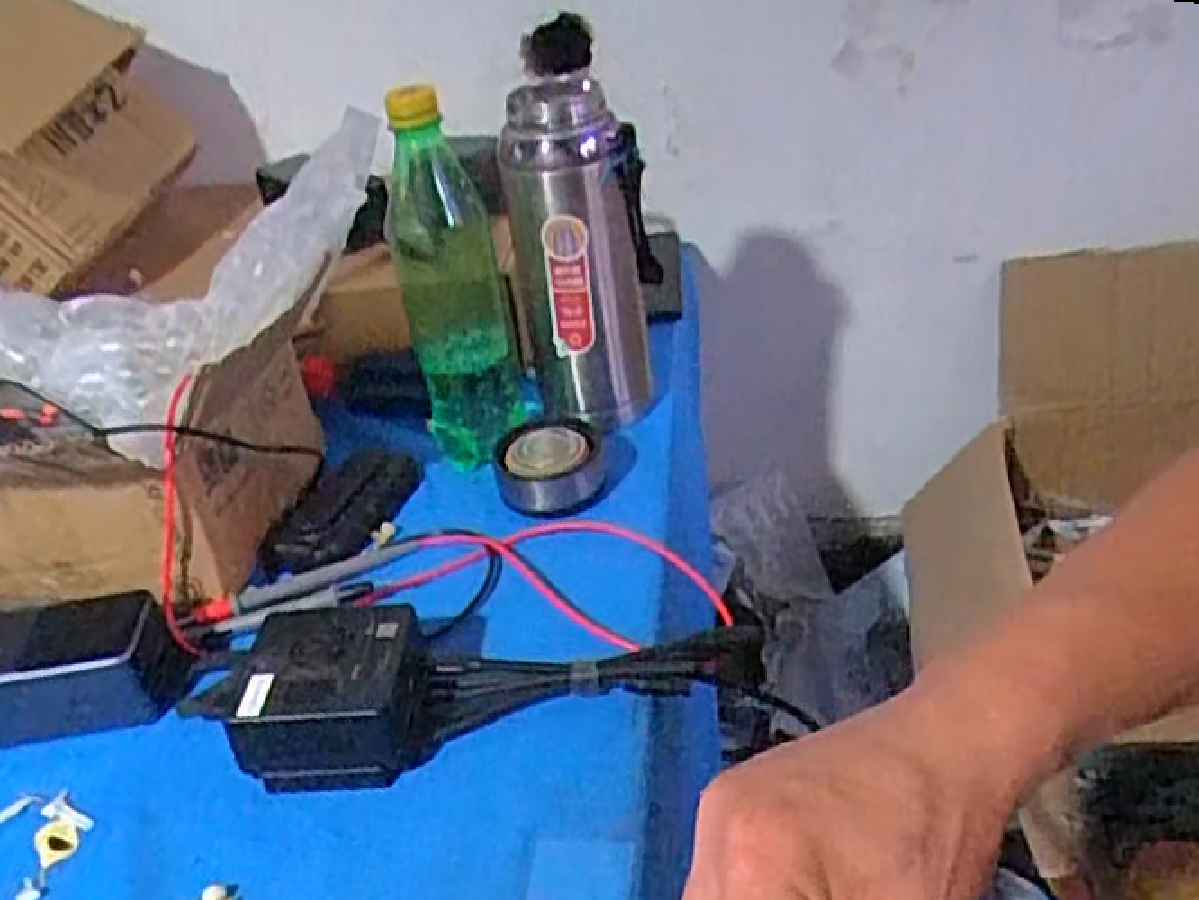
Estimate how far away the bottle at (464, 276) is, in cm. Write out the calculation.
Edge pixels: (406, 84), (490, 457)
Real span: about 23.6 cm
Span in the image = sqrt((490 - 406)^2 + (457 - 84)^2) = 382 px
Focal length: about 1070 px
Distance = focal length * real span / span in the image = 1070 * 23.6 / 382 = 66.1 cm
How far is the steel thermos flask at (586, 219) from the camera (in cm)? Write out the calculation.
Edge pixels: (549, 21), (607, 429)
Real span: about 26.4 cm
Span in the image = sqrt((607 - 549)^2 + (429 - 21)^2) = 412 px
Distance = focal length * real span / span in the image = 1070 * 26.4 / 412 = 68.6 cm
